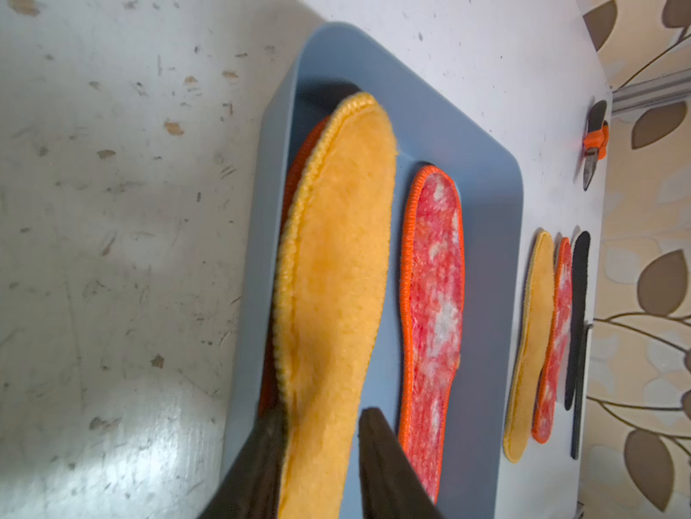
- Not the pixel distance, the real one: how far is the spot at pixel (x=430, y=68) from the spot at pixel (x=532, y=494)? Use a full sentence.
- Between the spot at pixel (x=430, y=68) and the spot at pixel (x=532, y=494), the distance is 46.3 centimeters.
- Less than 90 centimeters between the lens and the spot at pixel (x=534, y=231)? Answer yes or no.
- Yes
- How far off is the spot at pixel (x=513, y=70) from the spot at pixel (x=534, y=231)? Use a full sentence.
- Taking depth into account, the spot at pixel (x=534, y=231) and the spot at pixel (x=513, y=70) are 16.0 centimeters apart.
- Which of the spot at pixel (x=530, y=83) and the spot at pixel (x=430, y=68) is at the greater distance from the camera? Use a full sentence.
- Measured from the camera, the farther of the spot at pixel (x=530, y=83) and the spot at pixel (x=430, y=68) is the spot at pixel (x=530, y=83).
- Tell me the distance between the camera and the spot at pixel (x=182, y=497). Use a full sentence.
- From the viewpoint of this photo, the spot at pixel (x=182, y=497) is 10.9 centimeters away.
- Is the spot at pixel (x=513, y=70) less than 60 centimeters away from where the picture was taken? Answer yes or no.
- Yes
